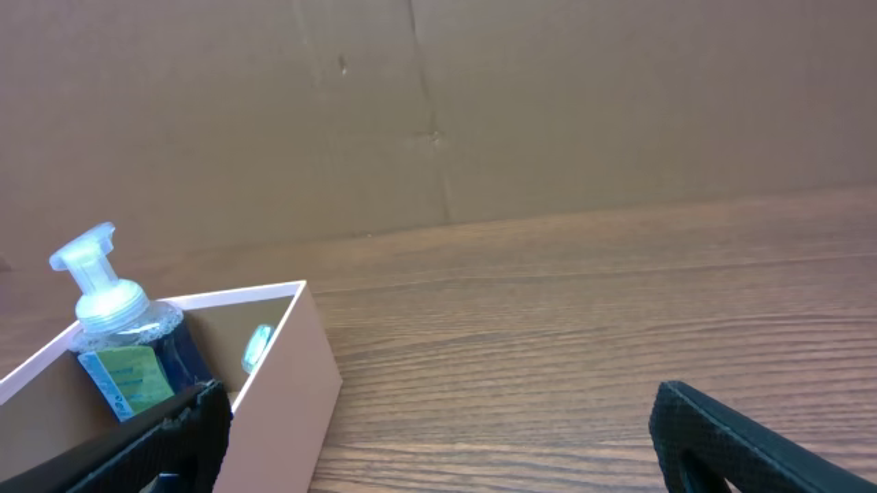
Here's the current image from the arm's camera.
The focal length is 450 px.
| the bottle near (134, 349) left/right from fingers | left by 0.215 m |
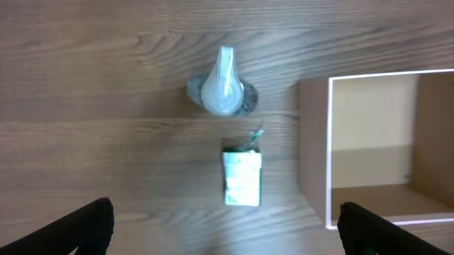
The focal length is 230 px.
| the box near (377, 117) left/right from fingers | right by 0.239 m |
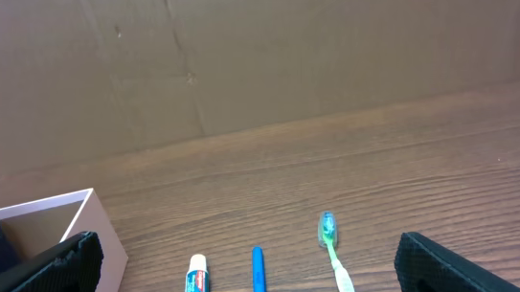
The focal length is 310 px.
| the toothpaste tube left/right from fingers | left by 0.046 m |
